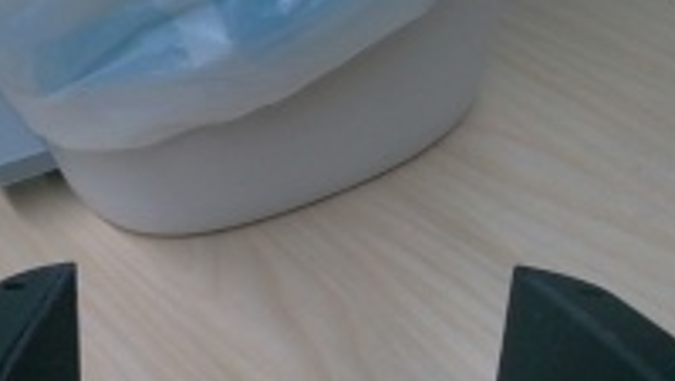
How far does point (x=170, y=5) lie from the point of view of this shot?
18.1 cm.
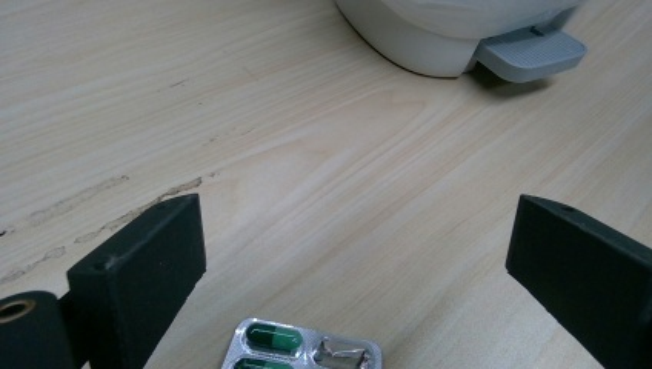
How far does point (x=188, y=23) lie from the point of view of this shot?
25.9 cm.
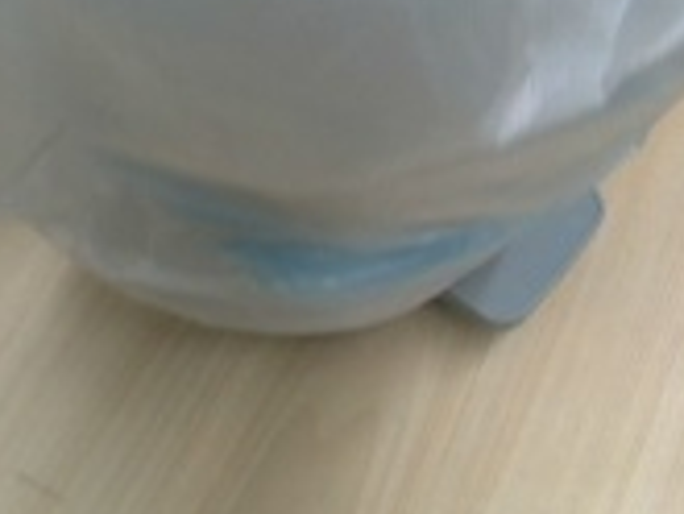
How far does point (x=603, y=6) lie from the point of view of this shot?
14.0 cm.
